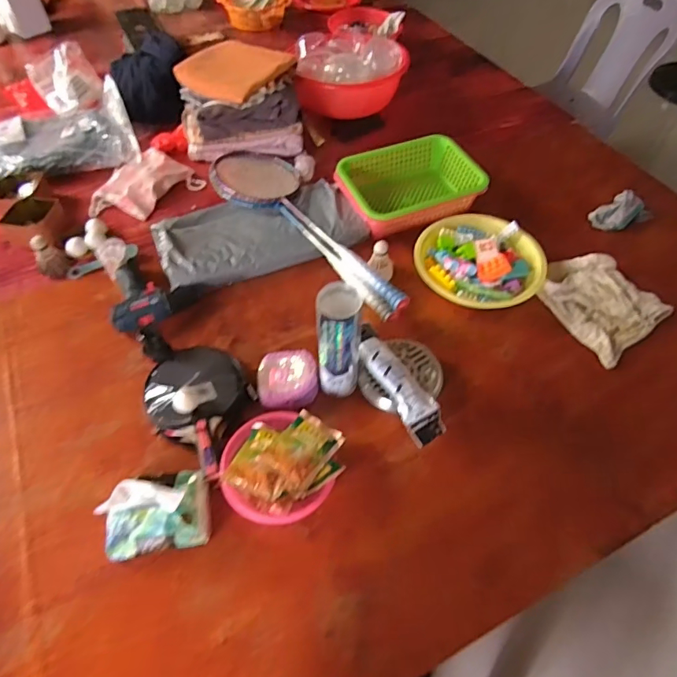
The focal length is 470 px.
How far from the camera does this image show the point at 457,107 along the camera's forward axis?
1.40m

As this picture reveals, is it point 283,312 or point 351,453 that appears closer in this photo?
point 351,453

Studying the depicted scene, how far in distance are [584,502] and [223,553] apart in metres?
0.54

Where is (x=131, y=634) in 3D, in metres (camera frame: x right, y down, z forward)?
(-0.277, 0.395, 0.633)

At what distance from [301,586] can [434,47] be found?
1.62m

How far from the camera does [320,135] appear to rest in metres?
1.27

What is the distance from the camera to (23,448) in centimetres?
78.8

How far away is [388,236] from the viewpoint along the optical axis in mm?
1054

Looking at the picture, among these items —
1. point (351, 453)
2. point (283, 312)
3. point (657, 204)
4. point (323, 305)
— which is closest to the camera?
point (323, 305)

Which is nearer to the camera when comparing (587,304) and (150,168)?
(587,304)

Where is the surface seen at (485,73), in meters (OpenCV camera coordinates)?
(0.465, -0.838, 1.497)

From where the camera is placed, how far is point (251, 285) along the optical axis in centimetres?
100.6

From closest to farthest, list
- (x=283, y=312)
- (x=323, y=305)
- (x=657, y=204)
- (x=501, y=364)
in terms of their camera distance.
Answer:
(x=323, y=305) → (x=501, y=364) → (x=283, y=312) → (x=657, y=204)

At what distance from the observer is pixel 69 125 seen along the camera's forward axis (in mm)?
1281

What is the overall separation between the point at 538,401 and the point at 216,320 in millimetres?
624

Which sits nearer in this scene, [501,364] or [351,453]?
[351,453]

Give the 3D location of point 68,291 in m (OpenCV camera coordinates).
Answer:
(-0.564, -0.098, 0.989)

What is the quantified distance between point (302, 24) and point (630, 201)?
1352 mm

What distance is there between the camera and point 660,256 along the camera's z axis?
1.03 m

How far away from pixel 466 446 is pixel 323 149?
3.046ft

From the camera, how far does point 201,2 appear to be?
1809 millimetres

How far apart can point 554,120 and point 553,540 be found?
1175 millimetres

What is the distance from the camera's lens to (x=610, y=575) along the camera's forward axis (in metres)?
1.16
